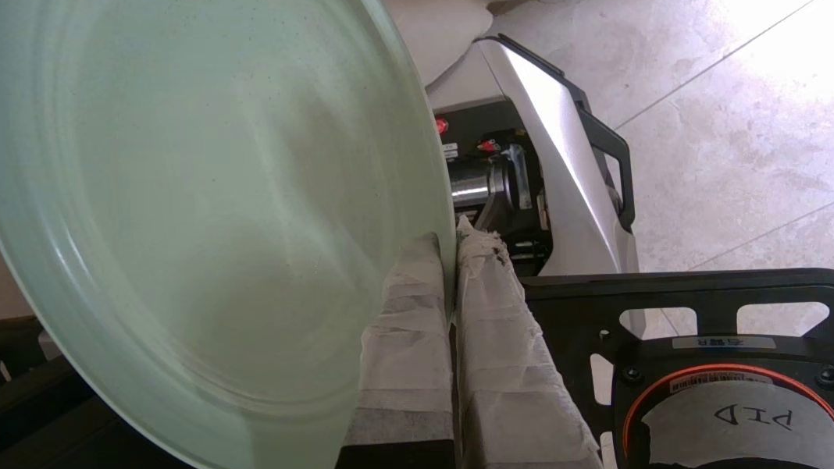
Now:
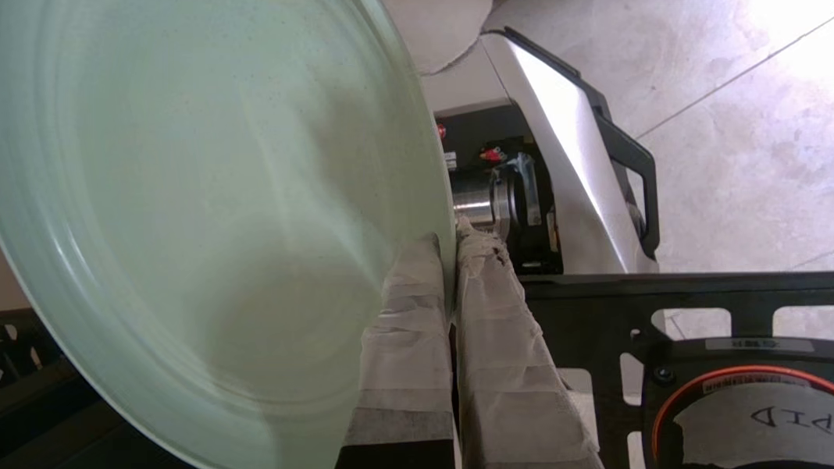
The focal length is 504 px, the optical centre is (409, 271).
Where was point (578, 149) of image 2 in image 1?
[563, 139]
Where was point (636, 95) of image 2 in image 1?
[612, 92]
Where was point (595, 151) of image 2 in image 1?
[578, 140]
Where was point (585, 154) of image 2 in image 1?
[570, 143]
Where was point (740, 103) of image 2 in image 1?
[701, 98]
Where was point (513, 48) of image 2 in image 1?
[506, 52]
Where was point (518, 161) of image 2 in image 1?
[510, 151]
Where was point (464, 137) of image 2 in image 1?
[464, 130]
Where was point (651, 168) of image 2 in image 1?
[626, 155]
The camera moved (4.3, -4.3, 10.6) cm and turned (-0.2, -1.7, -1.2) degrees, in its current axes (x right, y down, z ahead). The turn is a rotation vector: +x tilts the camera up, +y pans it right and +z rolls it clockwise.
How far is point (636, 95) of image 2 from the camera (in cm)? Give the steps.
In image 1: (612, 92)
Lens distortion: small
Corrected for the turn = (612, 92) rotated by (0.2, 1.7, 1.2) degrees = (634, 92)
Shift in y = 92 - 95 = -3 px, too small to triangulate
Depth: about 86.8 cm
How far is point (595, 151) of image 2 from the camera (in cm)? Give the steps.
In image 1: (578, 140)
Lens distortion: small
Corrected for the turn = (578, 140) rotated by (0.2, 1.7, 1.2) degrees = (598, 140)
Shift in y = 140 - 151 = -11 px
Pixels from centre = 140 - 271 = -131 px
Depth = (focal length * move down - pixels from centre * move ahead) / shift = (504 * (-4.3) - (-131) * 10.6) / (-11) = (-2167.2 - (-1388.6)) / (-11) = -778.6 / (-11) = 70.8 cm
